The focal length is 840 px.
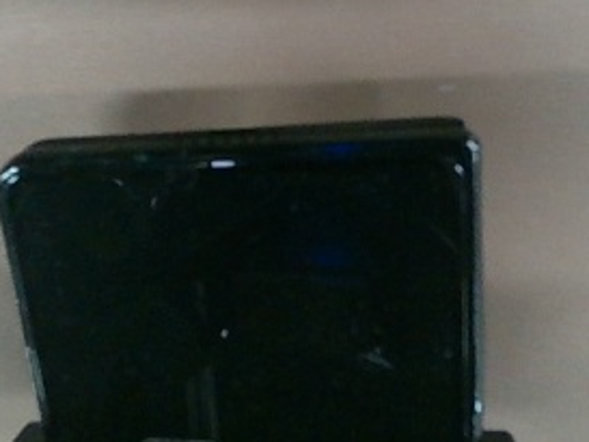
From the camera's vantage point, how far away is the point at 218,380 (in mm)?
135

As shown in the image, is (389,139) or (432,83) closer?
(389,139)

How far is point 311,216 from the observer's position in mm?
124

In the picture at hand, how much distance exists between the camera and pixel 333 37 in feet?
0.510

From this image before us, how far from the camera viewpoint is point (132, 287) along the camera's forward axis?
13.0 centimetres

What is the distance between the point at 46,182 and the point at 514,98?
8.8 centimetres

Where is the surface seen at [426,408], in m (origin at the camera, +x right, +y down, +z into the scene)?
(0.021, 0.029, 0.133)

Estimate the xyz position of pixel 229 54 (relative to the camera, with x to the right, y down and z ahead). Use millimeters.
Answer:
(-12, -32, 158)

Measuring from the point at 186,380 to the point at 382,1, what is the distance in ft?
0.248

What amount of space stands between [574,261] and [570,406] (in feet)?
0.124

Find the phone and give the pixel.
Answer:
(242,285)

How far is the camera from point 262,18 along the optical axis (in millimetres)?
155

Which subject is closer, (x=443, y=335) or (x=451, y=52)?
(x=443, y=335)

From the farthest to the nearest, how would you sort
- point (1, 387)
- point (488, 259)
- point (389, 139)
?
point (1, 387), point (488, 259), point (389, 139)

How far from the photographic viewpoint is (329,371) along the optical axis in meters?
0.132

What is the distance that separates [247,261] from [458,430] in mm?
43

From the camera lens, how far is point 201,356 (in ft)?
0.438

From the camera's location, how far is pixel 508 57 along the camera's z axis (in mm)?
155
